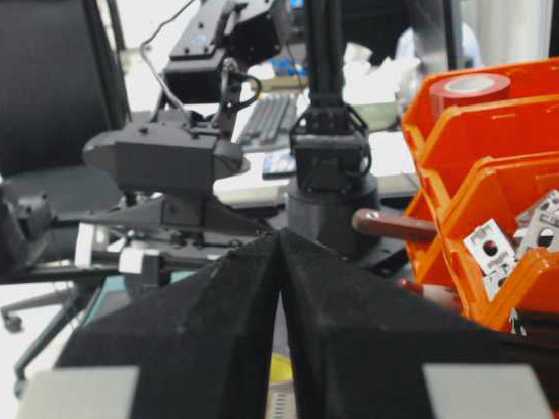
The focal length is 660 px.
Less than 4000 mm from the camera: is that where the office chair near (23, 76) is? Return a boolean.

true

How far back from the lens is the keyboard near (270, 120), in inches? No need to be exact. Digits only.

49

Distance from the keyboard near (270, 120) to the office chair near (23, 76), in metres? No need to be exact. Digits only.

0.79

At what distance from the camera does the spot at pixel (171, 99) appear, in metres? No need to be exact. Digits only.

0.50

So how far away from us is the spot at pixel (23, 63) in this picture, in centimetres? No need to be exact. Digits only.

167

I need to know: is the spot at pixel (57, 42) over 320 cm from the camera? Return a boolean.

false

